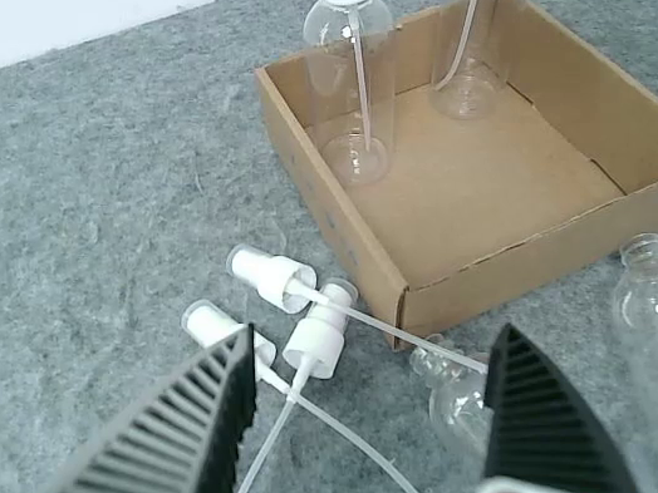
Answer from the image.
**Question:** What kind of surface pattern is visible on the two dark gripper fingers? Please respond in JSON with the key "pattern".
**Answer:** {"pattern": "parallel ridges"}

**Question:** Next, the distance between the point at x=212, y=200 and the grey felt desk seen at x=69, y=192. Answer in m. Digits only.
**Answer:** 0.085

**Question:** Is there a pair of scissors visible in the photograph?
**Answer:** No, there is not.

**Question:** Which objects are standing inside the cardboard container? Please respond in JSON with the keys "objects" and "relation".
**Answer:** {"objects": "clear bottles with thin tubes inside", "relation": "in the cardboard container"}

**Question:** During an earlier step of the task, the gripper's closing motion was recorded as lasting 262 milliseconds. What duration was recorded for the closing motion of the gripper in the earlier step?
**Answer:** The closing motion of the gripper was recorded as lasting 262 milliseconds.

